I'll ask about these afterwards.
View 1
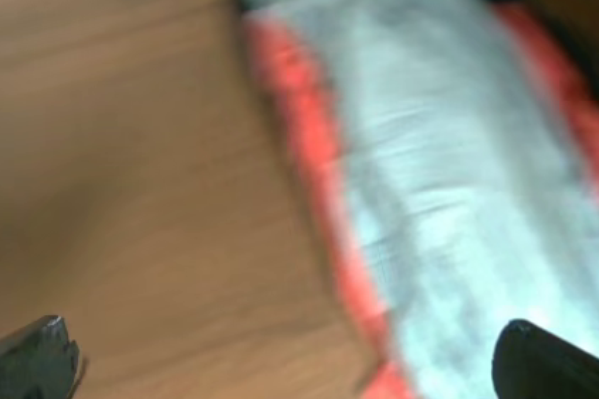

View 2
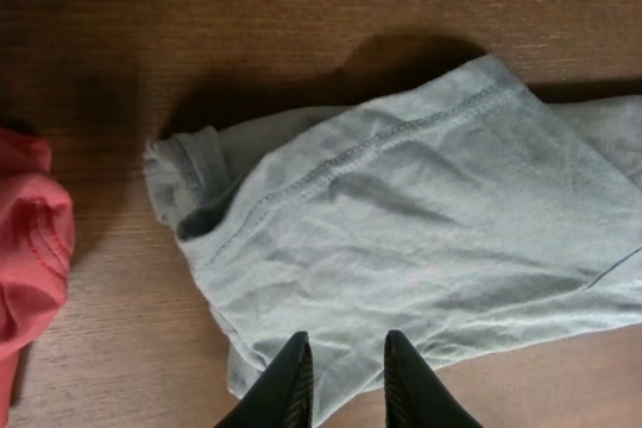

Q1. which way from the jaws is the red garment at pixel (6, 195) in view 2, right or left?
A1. left

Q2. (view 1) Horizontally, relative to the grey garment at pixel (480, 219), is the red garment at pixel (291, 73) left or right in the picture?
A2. left

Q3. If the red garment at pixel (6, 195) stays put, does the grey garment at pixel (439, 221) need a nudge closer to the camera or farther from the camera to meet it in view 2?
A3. closer

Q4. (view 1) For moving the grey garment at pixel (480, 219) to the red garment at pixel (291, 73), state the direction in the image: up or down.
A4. up

